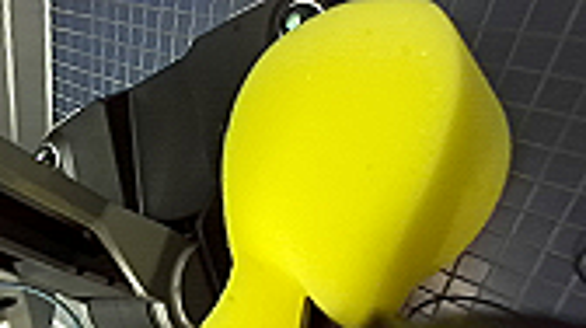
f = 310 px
<question>Guess how far the point at <99, 78> is from the lens. Report lengths in cm.</question>
<answer>85.9 centimeters.</answer>
<question>Guess how far the point at <141, 273> is from the lens. Report lengths in cm.</question>
<answer>30.4 centimeters.</answer>
<question>Guess how far the point at <116, 176> is from the lens. Report lengths in cm.</question>
<answer>50.4 centimeters.</answer>
<question>Guess how far the point at <134, 78> is from the lens. Report lengths in cm.</question>
<answer>79.9 centimeters.</answer>
